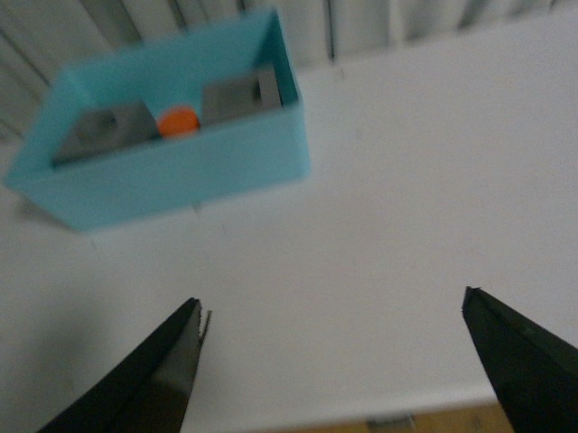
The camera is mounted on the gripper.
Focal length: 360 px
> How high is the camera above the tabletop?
31.3cm
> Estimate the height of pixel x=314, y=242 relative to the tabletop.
0.0cm
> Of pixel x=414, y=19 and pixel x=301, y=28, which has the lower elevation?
pixel x=414, y=19
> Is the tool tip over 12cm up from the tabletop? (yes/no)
yes
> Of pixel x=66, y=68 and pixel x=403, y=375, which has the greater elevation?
pixel x=66, y=68
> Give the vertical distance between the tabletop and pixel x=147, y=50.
9.6cm
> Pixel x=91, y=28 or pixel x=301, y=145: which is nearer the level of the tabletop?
pixel x=301, y=145
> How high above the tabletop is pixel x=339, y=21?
6.4cm
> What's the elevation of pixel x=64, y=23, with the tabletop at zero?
14.9cm
